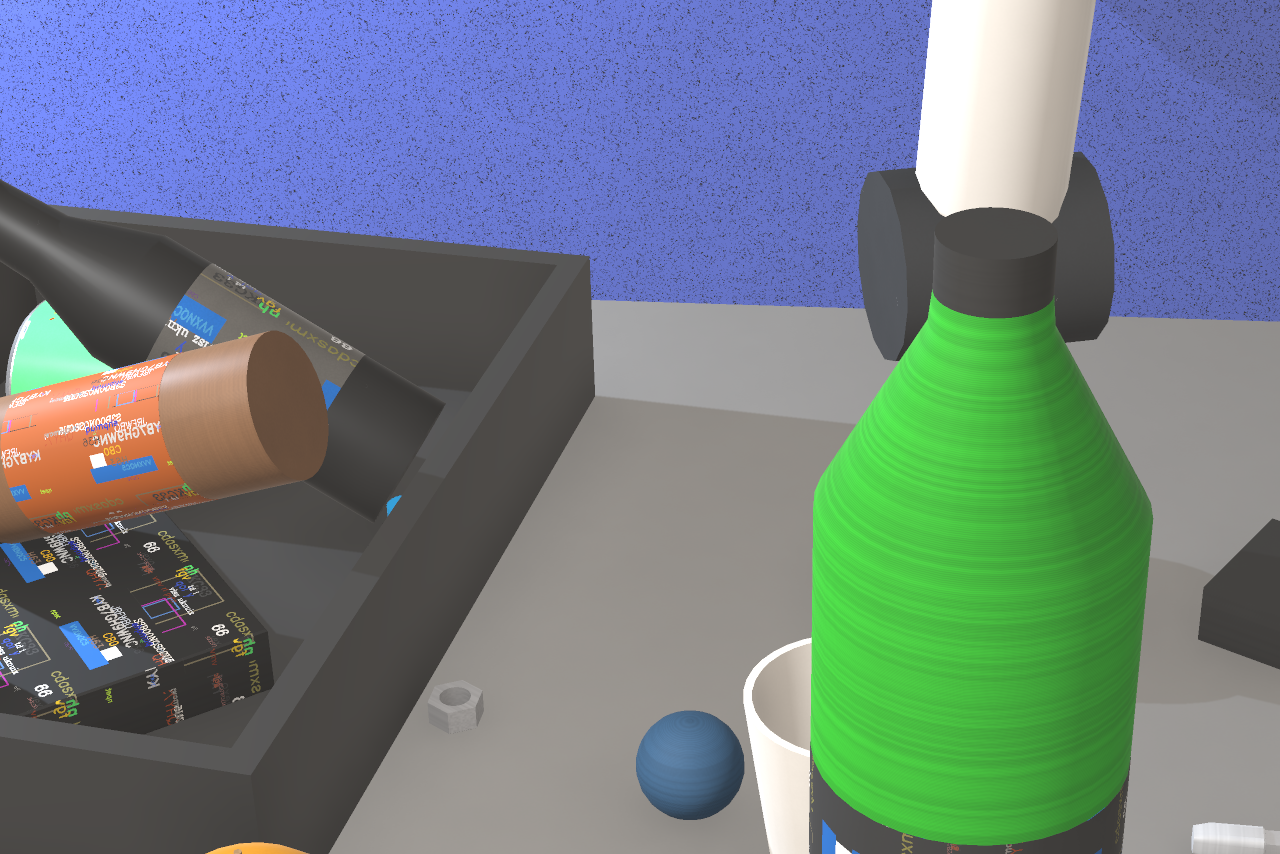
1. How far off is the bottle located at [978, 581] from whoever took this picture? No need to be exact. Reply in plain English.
Around 59 cm.
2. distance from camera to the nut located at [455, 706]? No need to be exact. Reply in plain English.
Depth: 93 cm.
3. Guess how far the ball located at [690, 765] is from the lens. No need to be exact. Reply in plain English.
Looks like 86 cm.
